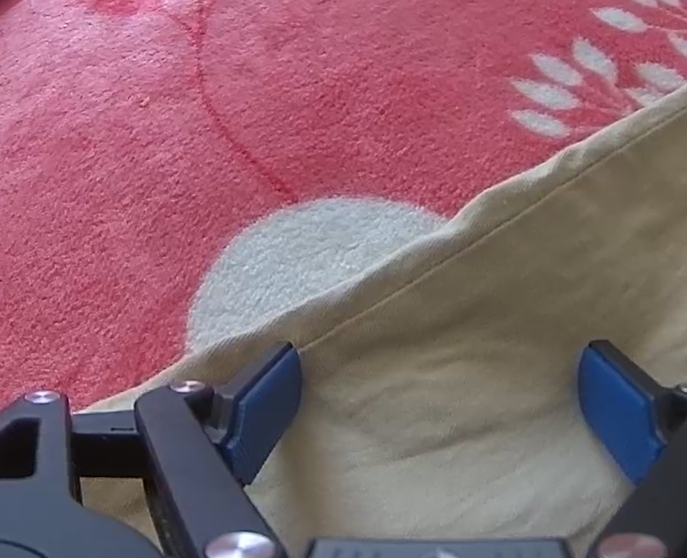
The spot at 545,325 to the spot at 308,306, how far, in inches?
2.2 in.
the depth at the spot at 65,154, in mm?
250 mm.
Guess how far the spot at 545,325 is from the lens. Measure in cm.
15.1 cm.
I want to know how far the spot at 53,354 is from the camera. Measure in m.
0.192 m.
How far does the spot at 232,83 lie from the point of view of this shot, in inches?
10.0 in.
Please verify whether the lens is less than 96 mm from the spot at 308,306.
No.
